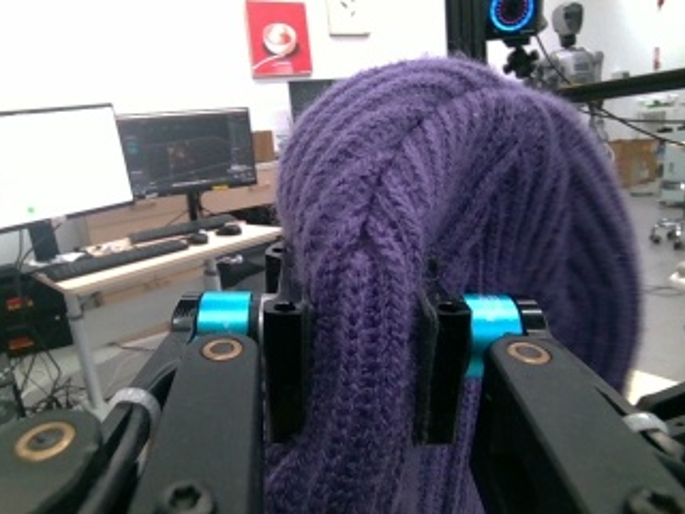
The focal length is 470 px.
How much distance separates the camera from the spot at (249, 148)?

1.96 m

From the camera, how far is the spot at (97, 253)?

1.54 m

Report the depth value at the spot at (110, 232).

2.32 m

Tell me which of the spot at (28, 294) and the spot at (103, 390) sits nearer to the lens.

the spot at (103, 390)

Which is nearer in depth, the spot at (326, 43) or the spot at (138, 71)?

the spot at (138, 71)

